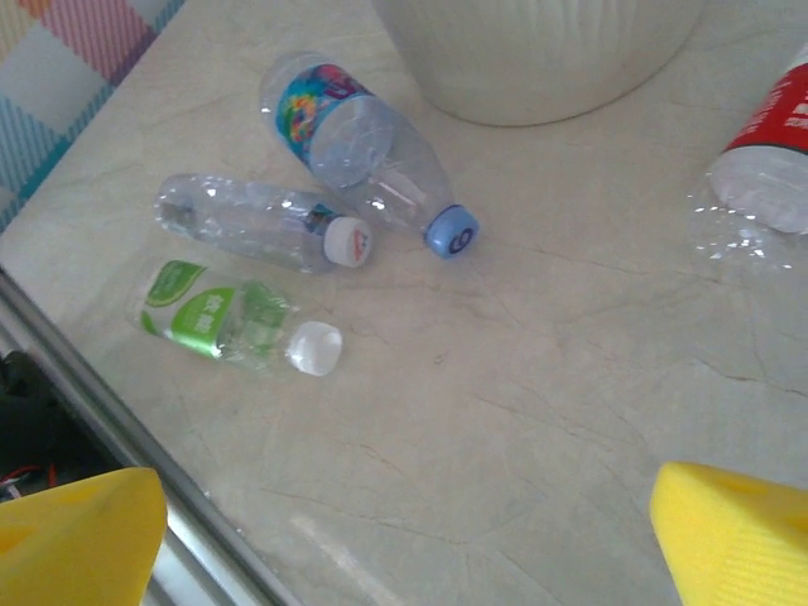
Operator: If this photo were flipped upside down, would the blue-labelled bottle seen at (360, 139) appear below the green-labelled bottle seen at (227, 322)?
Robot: yes
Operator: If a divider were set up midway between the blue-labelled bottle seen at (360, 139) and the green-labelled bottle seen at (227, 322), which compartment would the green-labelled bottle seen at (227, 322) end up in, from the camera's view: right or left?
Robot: left
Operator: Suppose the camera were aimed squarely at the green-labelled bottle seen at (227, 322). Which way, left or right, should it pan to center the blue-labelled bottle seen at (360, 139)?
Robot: right
